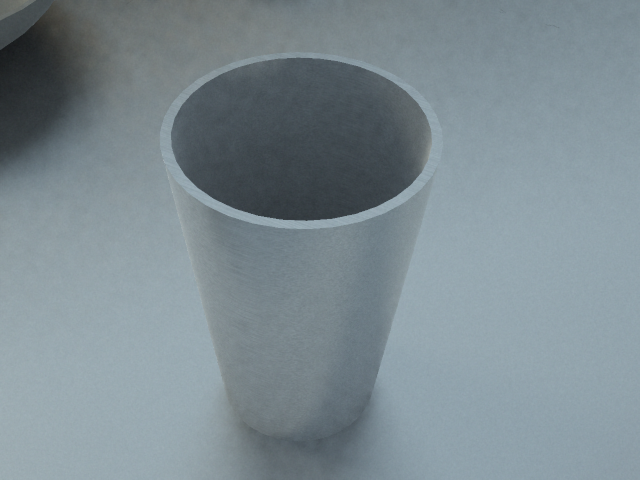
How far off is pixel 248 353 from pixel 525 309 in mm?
131

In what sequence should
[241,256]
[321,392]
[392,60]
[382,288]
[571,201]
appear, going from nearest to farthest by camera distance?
[241,256] → [382,288] → [321,392] → [571,201] → [392,60]

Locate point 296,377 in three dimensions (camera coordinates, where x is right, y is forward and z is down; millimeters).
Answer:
(-7, 277, 42)

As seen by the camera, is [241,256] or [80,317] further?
[80,317]

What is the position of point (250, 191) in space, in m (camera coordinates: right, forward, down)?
(-0.023, 0.300, -0.016)

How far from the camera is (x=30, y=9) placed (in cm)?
42.6

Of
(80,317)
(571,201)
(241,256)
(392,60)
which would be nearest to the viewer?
(241,256)

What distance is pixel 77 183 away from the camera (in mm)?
401

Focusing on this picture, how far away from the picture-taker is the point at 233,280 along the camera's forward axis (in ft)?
0.808

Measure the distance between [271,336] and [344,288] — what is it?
30mm

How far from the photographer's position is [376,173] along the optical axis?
0.289 meters

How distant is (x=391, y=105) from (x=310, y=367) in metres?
0.083

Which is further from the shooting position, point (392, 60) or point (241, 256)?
point (392, 60)

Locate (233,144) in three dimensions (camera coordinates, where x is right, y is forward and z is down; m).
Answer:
(-0.027, 0.285, -0.030)

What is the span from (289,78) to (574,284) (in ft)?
0.515

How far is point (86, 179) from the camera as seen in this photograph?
40.3 cm

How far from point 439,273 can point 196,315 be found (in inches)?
3.91

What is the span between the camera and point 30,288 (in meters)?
0.356

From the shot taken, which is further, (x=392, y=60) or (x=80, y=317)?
(x=392, y=60)

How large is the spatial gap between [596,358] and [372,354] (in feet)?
0.334

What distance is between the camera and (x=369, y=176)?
0.292 m

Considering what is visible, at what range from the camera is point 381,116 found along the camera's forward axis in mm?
276

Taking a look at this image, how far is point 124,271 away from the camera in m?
0.364
